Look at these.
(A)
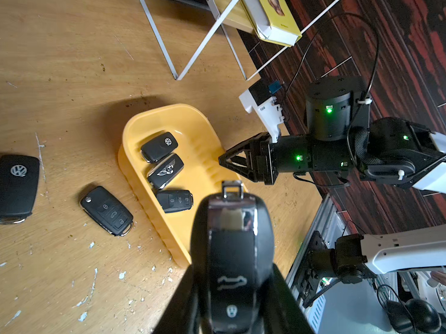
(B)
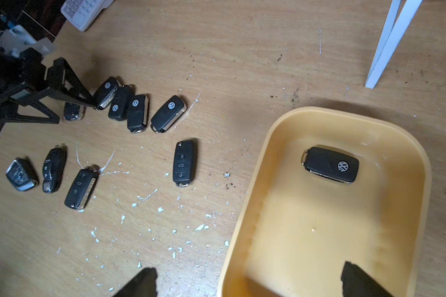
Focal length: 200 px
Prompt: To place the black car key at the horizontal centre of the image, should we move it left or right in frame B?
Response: Left.

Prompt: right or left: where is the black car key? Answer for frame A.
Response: Left.

